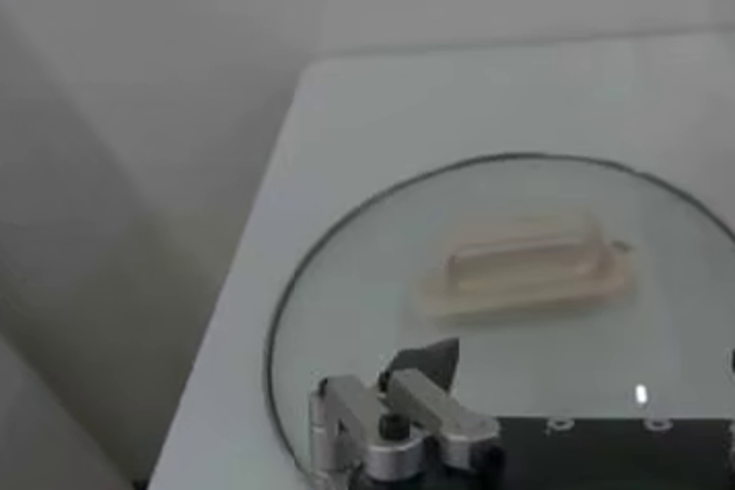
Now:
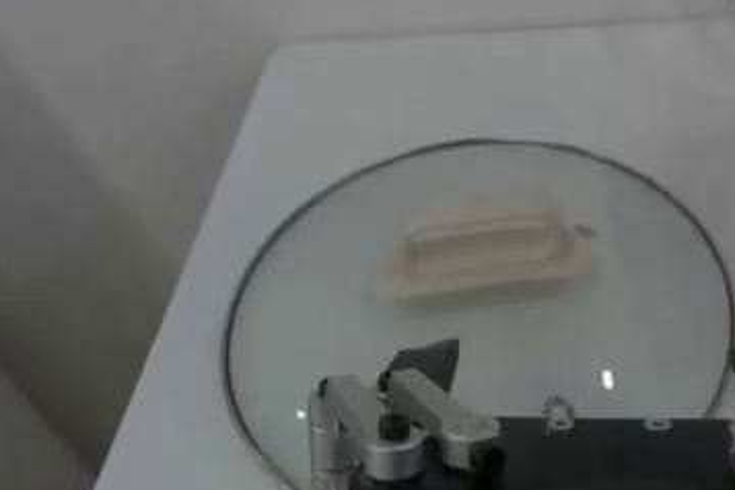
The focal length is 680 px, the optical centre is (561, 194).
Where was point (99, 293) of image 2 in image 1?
[137, 303]
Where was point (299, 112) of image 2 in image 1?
[336, 126]
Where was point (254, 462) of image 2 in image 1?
[297, 479]
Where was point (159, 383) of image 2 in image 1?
[203, 399]
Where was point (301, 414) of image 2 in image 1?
hidden
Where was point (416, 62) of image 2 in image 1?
[451, 76]
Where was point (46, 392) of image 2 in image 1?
[84, 399]
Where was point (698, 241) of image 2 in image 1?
out of view
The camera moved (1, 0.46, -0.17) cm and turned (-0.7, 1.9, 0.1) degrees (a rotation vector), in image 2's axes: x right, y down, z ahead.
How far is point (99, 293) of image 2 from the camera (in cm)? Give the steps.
In image 1: (137, 303)
Lens distortion: small
Without the rotation = (137, 303) rotated by (0.7, -1.9, -0.1) degrees = (106, 298)
Parallax in x = 106 - 99 = 7 px, too small to triangulate
Estimated depth ≈ 73.9 cm
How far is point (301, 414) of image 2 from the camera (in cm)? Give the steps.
In image 1: hidden, so can't triangulate
Estimated depth ≈ 32.4 cm
